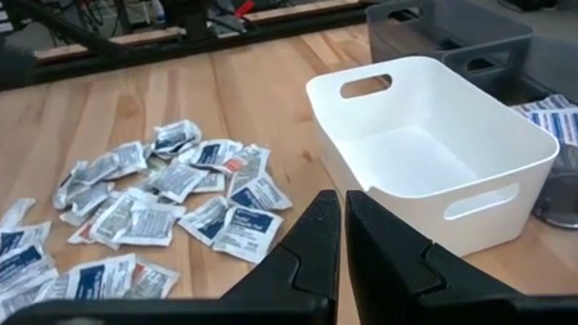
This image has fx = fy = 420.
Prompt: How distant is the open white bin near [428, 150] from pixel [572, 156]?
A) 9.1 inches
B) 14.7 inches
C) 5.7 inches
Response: C

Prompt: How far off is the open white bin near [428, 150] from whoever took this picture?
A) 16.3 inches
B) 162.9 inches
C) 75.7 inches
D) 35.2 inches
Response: A

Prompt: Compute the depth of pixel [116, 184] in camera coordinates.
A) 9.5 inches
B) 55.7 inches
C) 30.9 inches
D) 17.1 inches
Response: D

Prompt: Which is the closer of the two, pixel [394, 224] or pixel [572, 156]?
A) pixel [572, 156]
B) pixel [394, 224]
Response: B

